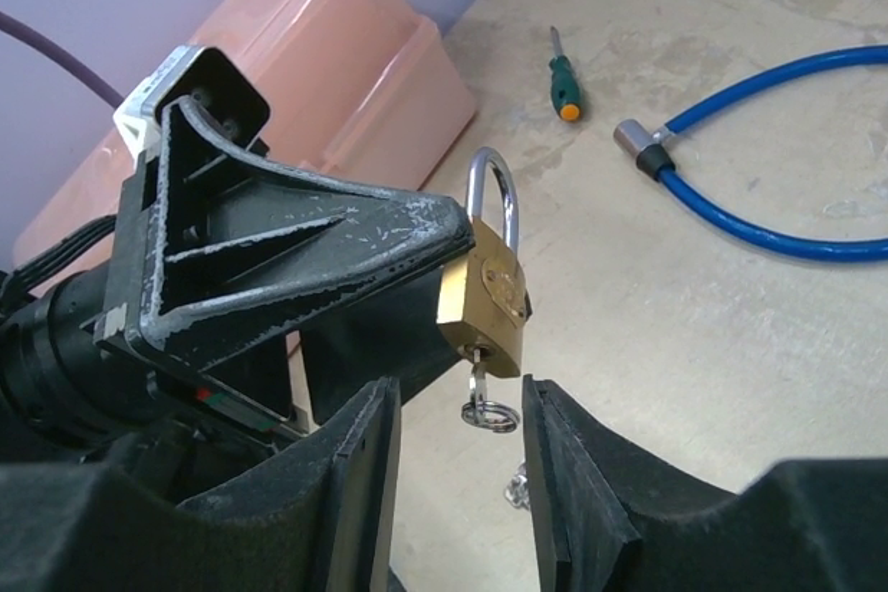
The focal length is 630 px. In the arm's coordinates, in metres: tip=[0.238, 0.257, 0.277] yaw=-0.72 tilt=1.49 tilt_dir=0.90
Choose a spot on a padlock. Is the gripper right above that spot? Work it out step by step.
Padlock: pixel (483, 290)
Going straight down, the gripper lands at: (735, 564)
Error right in the picture ≈ 0.006 m (measured in the arm's xy plane; from this camera angle, the point appears left of the landing spot)
Error up in the picture ≈ 0.019 m
Picture right, in the arm's axes = (cos(yaw), sin(yaw)) = (cos(-0.72), sin(-0.72)) = (0.752, -0.659)
Picture up, in the arm's axes = (-sin(yaw), cos(yaw)) = (0.659, 0.752)
Move = error right × picture right + error up × picture up = 0.006 × (0.752, -0.659) + 0.019 × (0.659, 0.752) = (0.017, 0.010) m
Goal = tip + move = (0.238, 0.257) + (0.017, 0.010) = (0.255, 0.267) m
Distance to move = √(0.017² + 0.010²) = 0.01972 m
Lined up (within 0.02 m)? 0.01972 < 0.02, so yes
